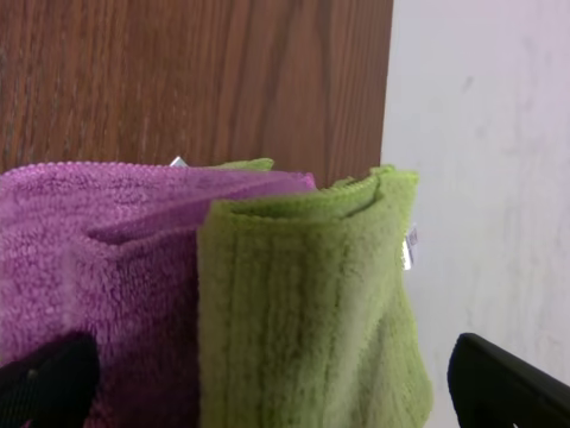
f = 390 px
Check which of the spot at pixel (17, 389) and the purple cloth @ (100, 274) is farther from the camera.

I think the purple cloth @ (100, 274).

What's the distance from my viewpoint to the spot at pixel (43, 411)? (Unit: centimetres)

Somewhere near 7.4 centimetres.

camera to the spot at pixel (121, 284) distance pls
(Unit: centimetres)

It's about 9.6 centimetres away.

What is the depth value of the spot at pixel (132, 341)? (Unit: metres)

It's 0.099 metres away.

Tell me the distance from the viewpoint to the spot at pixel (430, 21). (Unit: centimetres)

It's roughly 30.7 centimetres from the lens.

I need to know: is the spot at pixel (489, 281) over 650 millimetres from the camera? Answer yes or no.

no

